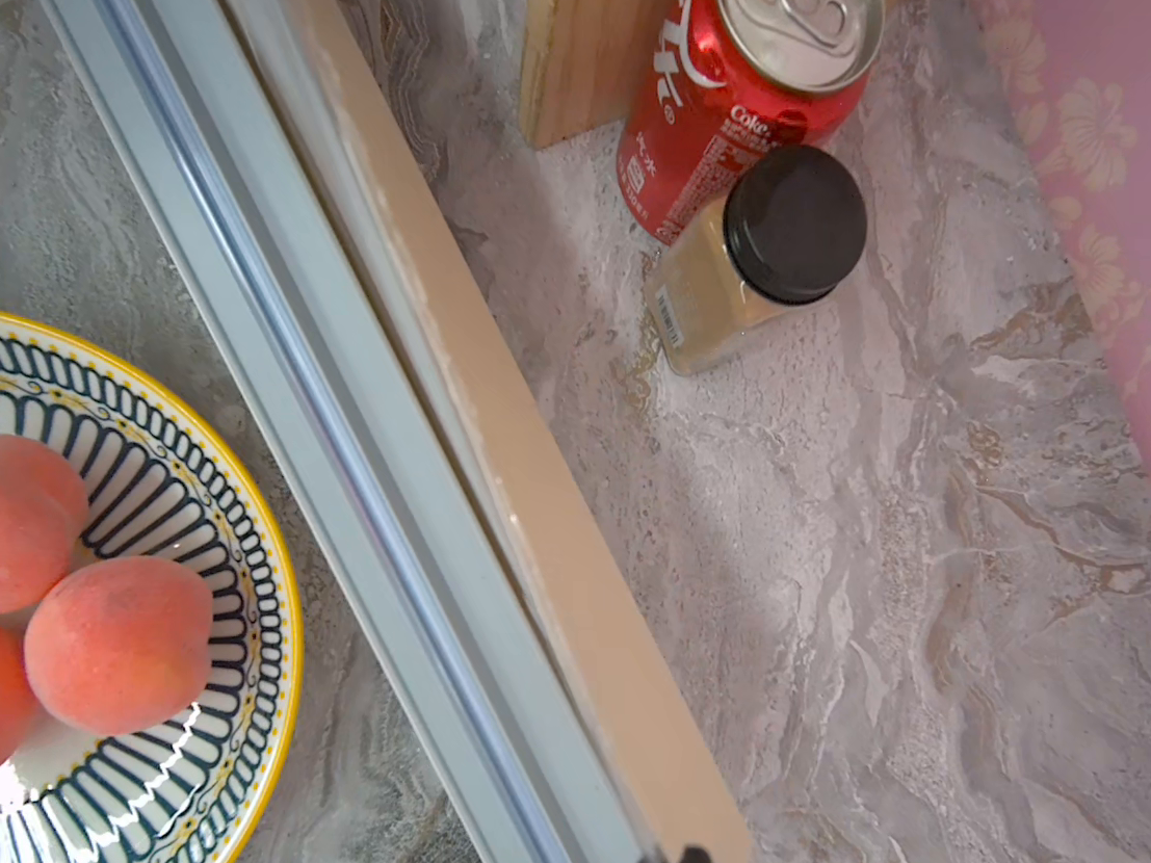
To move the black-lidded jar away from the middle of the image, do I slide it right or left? Right
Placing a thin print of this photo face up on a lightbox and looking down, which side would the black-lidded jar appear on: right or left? Right
